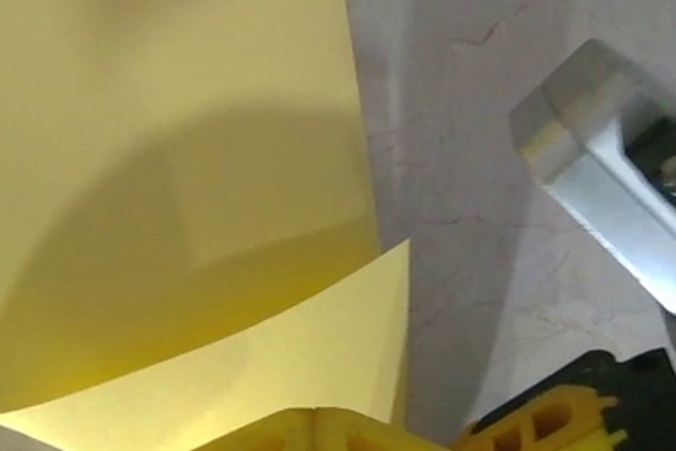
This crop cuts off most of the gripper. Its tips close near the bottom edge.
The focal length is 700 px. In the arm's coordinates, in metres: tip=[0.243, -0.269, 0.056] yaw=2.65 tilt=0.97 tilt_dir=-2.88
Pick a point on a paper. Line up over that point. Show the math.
Paper: pixel (107, 78)
Spot straight below the gripper: (149, 415)
Offset right in the image: about -0.012 m
Offset up in the image: about 0.056 m
Image right, in the arm's axes = (cos(yaw), sin(yaw)) = (cos(2.65), sin(2.65)) = (-0.882, 0.472)
Image up, in the arm's axes = (-sin(yaw), cos(yaw)) = (-0.472, -0.882)
Move = offset right * image right + offset up * image up = -0.012 * (-0.882, 0.472) + 0.056 * (-0.472, -0.882) = (-0.016, -0.055) m
Goal = tip + move = (0.243, -0.269) + (-0.016, -0.055) = (0.227, -0.324) m
Distance to move = sqrt((-0.016)^2 + (-0.055)^2) = 0.057 m
Lined up to begin with (within 0.02 m)? 0.057 >= 0.02, so no
